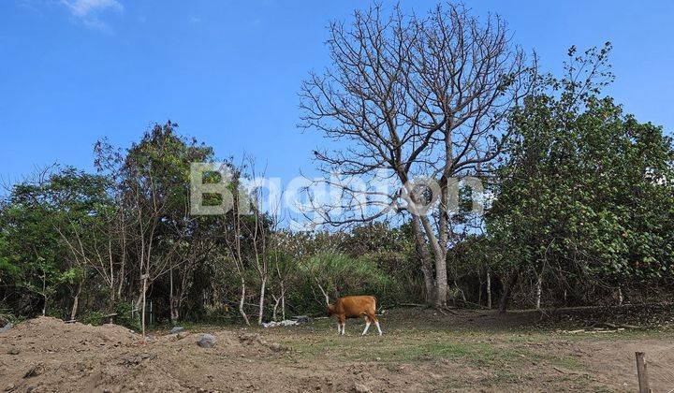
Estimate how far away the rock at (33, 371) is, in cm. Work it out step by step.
Edge pixels: (23, 375), (42, 369)
Actual size: about 31.3 cm
Apparent size = sqrt((42 - 23)^2 + (375 - 369)^2) = 20 px
Focal length: about 580 px
Distance = focal length * actual size / apparent size = 580 * 31.3 / 20 = 907.7 cm
